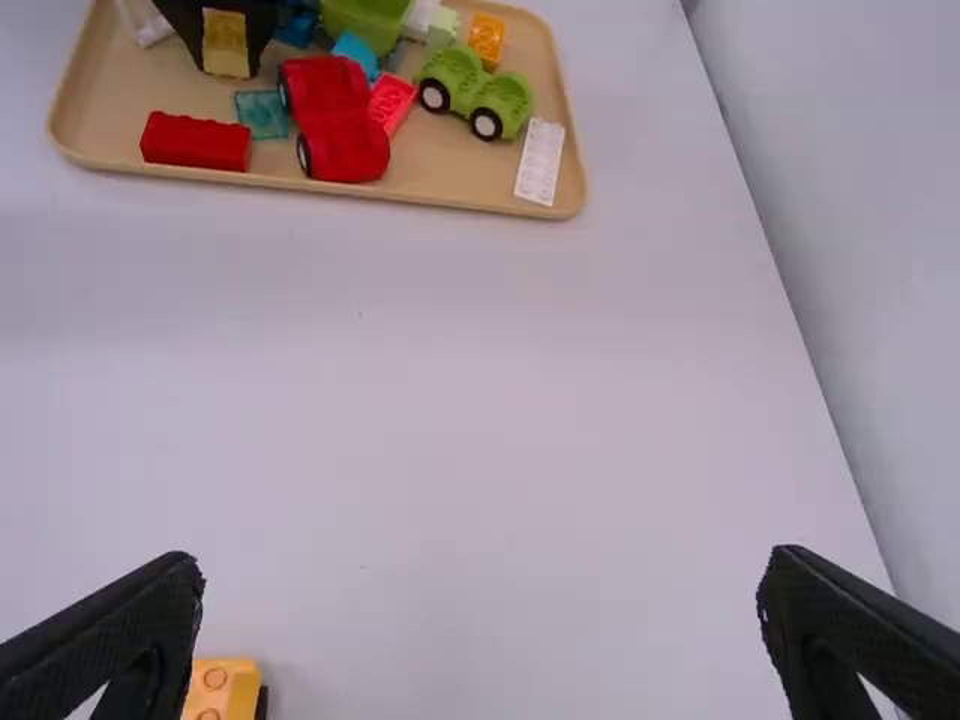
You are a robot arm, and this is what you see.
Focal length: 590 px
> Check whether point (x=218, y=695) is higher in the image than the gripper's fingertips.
No
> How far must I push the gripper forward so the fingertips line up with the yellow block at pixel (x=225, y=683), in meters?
About 0.094 meters
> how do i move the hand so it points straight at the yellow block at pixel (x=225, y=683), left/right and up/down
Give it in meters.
Left: 0.110 meters; down: 0.157 meters
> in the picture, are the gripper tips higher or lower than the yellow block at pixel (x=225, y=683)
Higher
